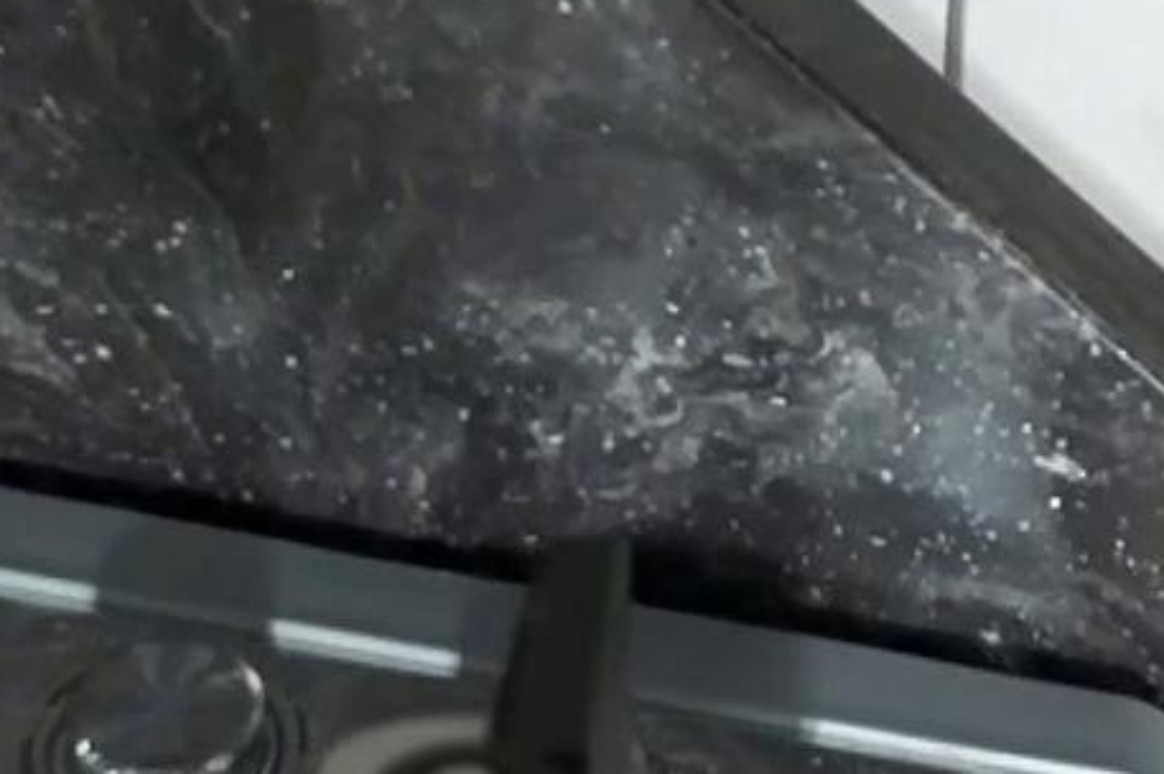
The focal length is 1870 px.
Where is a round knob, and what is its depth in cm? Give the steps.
Location: (164, 714)
Opposite edges: (58, 712), (278, 738)
Span in the image = √((278 - 58)² + (738 - 712)²) = 222 px
True span ≈ 3.0 cm
Distance = focal length × true span / span in the image = 1870 × 3.0 / 222 = 25.3 cm
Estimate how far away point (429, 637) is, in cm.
29.4
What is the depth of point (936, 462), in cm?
29.4
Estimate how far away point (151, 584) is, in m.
0.291
